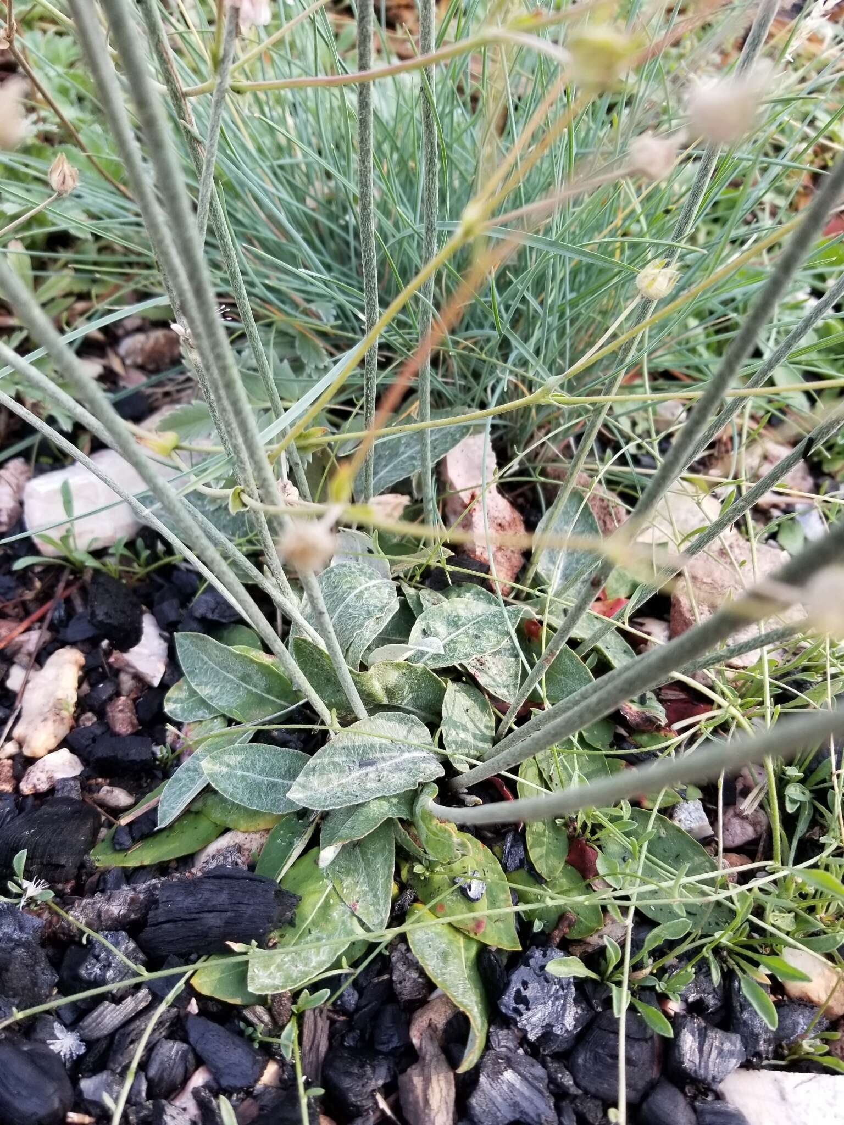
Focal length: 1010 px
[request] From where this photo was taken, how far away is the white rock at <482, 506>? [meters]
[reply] 0.520 meters.
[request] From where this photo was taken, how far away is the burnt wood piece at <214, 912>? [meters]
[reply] 0.415 meters.
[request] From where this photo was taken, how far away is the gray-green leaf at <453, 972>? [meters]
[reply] 0.401 meters.
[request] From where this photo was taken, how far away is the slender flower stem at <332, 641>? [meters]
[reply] 0.356 meters.
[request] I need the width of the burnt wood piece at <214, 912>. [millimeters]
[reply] 31 millimeters.
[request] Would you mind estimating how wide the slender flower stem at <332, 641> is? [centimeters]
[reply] 0.4 centimeters.
